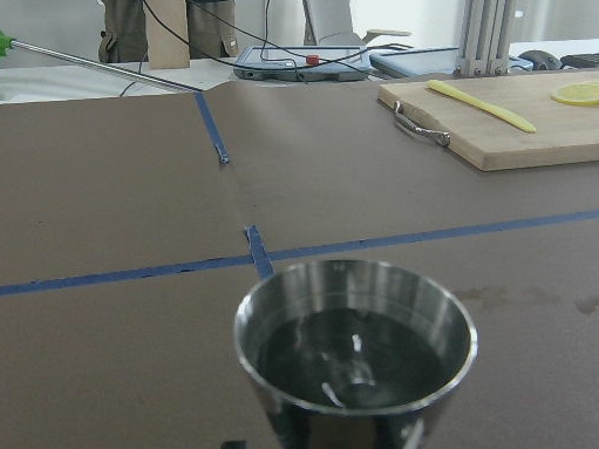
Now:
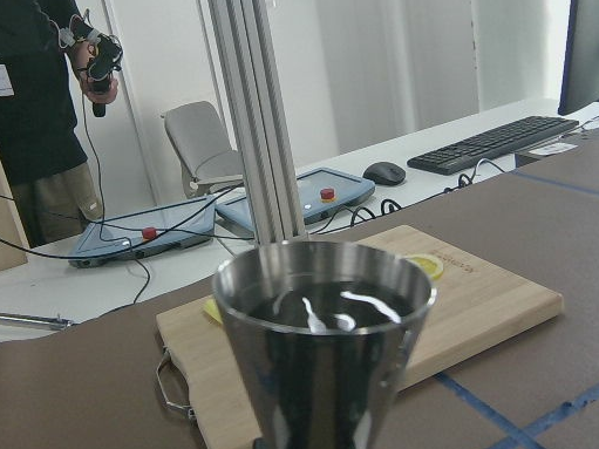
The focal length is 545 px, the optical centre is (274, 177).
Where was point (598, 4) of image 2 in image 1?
out of view
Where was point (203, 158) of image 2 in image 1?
[325, 33]
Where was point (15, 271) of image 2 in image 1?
[180, 71]
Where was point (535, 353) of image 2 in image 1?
out of view
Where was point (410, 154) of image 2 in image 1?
[562, 53]
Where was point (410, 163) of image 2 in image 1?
[565, 59]
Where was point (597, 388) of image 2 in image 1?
out of view
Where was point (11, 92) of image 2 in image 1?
out of view
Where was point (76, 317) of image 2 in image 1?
hidden
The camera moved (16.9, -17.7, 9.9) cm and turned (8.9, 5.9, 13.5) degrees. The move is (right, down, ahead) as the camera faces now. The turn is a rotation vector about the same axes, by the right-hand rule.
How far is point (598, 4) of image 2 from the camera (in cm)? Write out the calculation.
In image 1: out of view, so can't triangulate
Depth by eye ≈ 96.8 cm
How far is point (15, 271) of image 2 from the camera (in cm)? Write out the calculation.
In image 1: (180, 71)
Lens distortion: small
Without the rotation = (180, 71) rotated by (-8.9, -5.9, -13.5) degrees = (111, 186)
Shift in x = 111 - 15 = 96 px
Pixels from centre = 111 - 274 = -163 px
Depth = (focal length × move right - pixels from centre × move ahead) / shift = (545 × 16.9 - (-163) × 9.9) / 96 = (9210.5 - (-1613.7)) / 96 = 10824.2 / 96 = 112.8 cm
